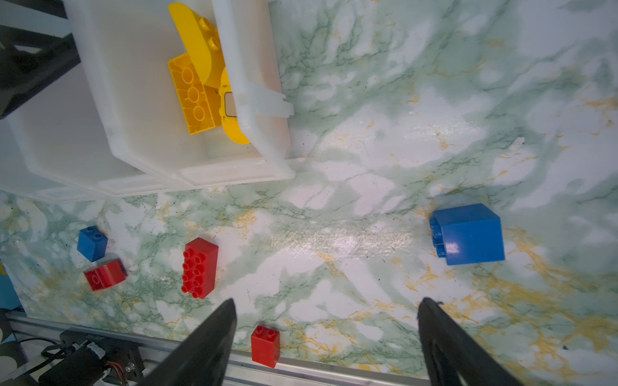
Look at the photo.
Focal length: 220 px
Which side of the image should the blue cube near x=93, y=240 move toward to become horizontally centred?
Answer: right
I need the blue lego near x=466, y=228 lined up with the gripper without moving the gripper. Should I move it left or right, as it appears in the image?
Answer: left
When the blue lego near x=466, y=228 is moved over to the blue cube near x=93, y=240, does it end up farther from the camera or closer to it?
Answer: farther
